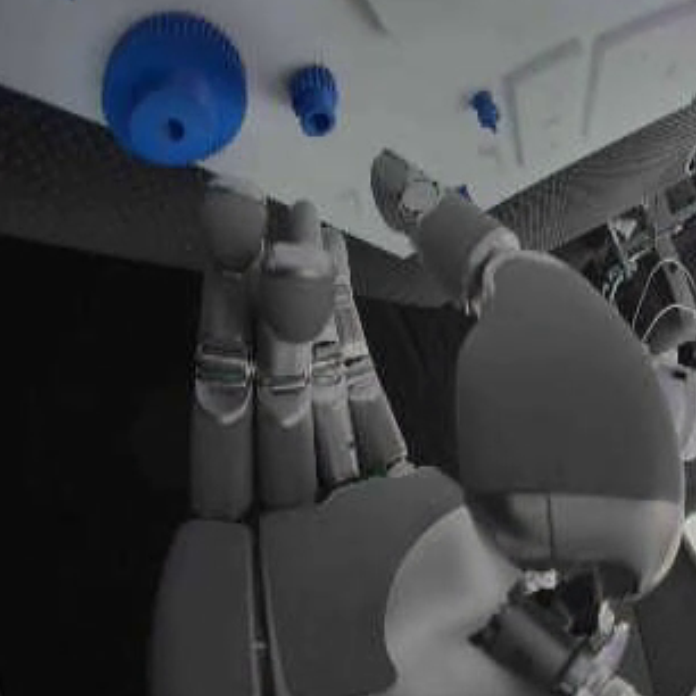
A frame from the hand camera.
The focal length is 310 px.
Judging by depth only, is the spot at pixel (151, 228) nearer to the viewer than the blue gear at (174, 89)?
no
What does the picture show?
A grey robotic hand reaches toward a pale surface with several blue gear-like parts on it.
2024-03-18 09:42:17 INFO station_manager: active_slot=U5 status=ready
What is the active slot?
U5
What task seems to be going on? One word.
Reaching
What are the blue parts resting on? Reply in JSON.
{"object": "blue parts", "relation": "on", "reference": "pale surface"}
